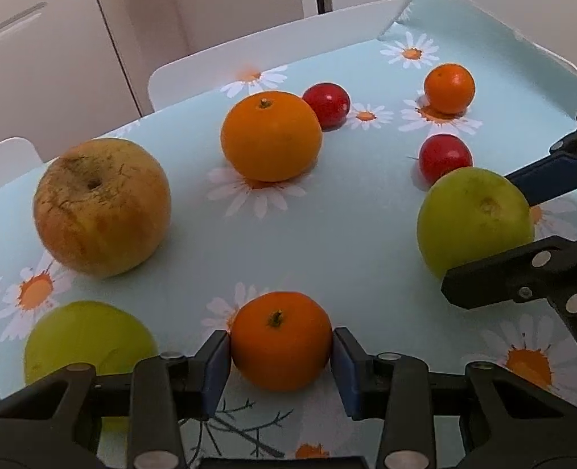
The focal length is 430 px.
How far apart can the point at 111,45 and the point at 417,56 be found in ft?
3.179

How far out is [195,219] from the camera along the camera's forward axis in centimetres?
23.8

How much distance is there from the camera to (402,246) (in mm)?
205

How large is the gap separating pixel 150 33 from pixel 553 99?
107.3cm

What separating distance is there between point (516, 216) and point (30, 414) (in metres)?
0.171

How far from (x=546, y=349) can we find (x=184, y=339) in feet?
0.534

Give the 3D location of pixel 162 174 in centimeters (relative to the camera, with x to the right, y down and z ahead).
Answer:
(-6.4, -3.1, 20.8)

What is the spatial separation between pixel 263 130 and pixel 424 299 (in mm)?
120

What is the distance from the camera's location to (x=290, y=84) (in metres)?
0.327

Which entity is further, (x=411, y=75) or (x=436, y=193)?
(x=411, y=75)

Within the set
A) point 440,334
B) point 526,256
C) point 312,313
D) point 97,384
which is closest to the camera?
point 97,384

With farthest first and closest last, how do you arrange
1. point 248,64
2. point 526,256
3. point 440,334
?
point 248,64
point 440,334
point 526,256

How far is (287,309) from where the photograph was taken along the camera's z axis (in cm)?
14.6

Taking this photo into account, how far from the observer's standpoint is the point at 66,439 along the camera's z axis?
6.0cm

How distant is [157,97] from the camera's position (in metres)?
0.319

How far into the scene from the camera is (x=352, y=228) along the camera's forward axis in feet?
0.715

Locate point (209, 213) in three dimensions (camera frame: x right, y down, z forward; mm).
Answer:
(-45, -12, 240)

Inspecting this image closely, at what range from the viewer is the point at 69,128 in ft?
3.619

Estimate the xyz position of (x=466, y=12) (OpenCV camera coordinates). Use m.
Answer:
(0.153, -0.190, 0.305)

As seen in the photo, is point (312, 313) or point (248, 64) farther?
point (248, 64)

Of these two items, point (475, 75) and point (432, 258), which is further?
point (475, 75)

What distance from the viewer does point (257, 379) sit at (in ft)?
0.475

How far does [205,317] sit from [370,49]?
0.287 metres
